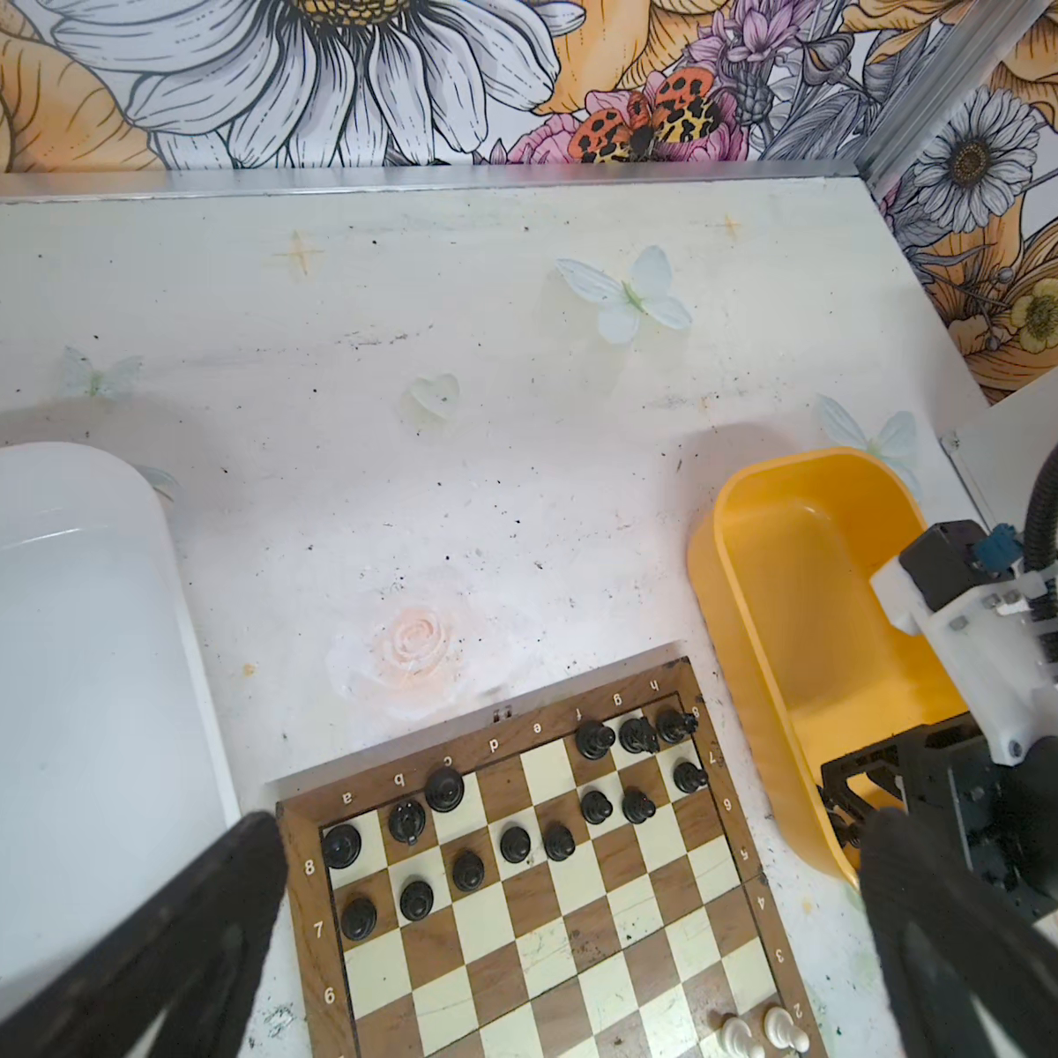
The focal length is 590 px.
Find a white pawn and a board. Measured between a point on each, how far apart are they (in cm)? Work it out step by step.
White pawn: pixel (783, 1023), depth ≈ 31.1 cm
Board: pixel (612, 949), depth ≈ 30.6 cm
Offset in the image plane ≈ 9.8 cm
Depth offset = 31.1 - 30.6 = 0.5 cm
Distance = sqrt(offset in the image plane^2 + depth offset^2) = sqrt(9.8^2 + 0.5^2) = 9.8 cm
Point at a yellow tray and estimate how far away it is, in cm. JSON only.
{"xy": [836, 681], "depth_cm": 41.4}
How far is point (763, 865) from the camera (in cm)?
35.8
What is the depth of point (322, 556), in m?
0.351
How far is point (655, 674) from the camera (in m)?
0.367
